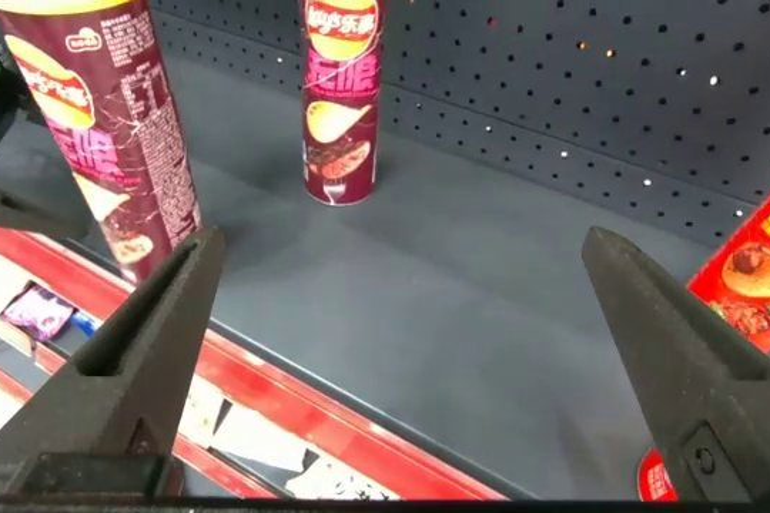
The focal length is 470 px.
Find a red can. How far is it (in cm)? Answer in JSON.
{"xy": [344, 22], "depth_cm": 30.2}
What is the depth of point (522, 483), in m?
0.269
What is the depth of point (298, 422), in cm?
31.0
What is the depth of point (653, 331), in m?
0.093
